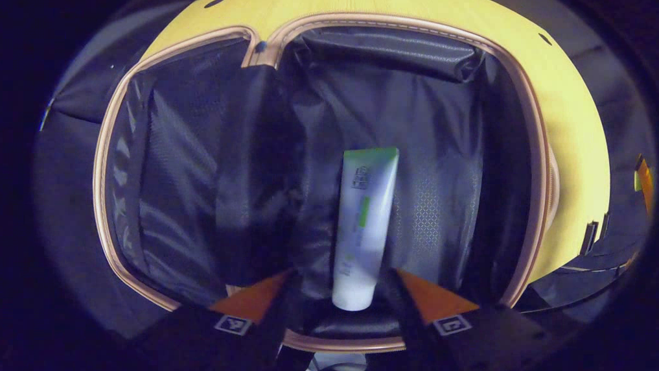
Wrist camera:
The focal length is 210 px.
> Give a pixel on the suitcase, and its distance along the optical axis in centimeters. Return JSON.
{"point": [422, 140], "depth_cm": 16}
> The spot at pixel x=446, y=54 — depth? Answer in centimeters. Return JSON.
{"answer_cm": 13}
